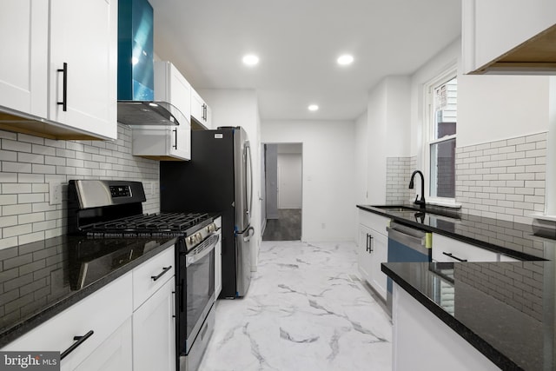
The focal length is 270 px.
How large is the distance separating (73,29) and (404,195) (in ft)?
11.2

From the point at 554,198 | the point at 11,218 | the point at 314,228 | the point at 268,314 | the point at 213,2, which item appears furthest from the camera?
the point at 314,228

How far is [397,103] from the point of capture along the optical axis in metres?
3.39

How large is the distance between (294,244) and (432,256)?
11.9 feet

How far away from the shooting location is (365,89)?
3.88 metres

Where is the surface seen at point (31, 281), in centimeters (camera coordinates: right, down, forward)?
(-74, 29, 82)

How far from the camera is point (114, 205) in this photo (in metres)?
1.88

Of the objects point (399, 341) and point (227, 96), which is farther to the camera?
point (227, 96)

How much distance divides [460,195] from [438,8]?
5.07ft

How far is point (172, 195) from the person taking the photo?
8.80ft

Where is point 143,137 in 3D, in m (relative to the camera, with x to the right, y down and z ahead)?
(-1.09, -0.39, 2.21)

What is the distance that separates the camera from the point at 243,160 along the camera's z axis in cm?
279

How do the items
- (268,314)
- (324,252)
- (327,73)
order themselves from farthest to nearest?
(324,252)
(327,73)
(268,314)

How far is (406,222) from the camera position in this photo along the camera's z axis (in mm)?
2100

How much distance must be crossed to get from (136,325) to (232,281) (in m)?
1.68

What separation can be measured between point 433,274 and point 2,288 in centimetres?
124

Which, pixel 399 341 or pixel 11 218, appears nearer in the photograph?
pixel 399 341

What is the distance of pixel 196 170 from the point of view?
2.69 metres

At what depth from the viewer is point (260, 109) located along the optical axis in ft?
16.0

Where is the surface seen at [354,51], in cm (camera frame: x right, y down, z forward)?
(77, -136, 276)

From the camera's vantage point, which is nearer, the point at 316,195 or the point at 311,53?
the point at 311,53

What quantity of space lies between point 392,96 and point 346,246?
289 cm

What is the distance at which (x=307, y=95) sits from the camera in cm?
410
